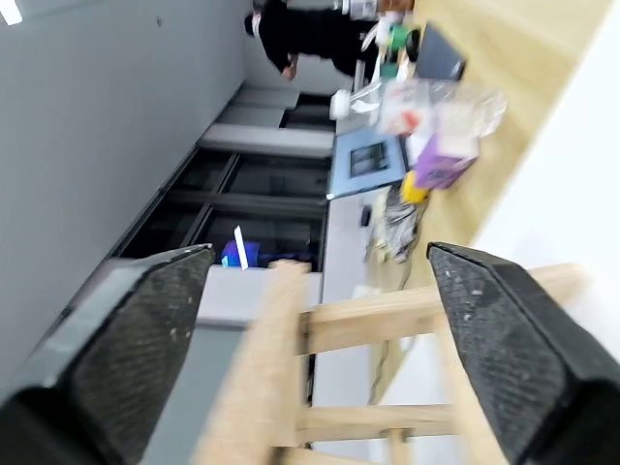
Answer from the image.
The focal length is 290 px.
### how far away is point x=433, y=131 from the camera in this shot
16.5 inches

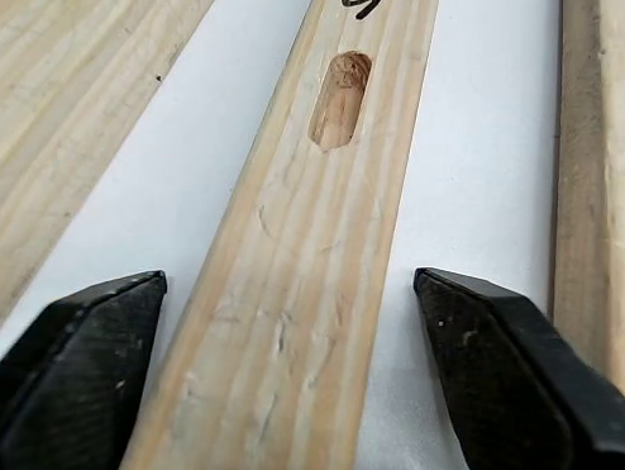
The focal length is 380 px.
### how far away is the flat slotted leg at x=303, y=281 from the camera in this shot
3.3 inches

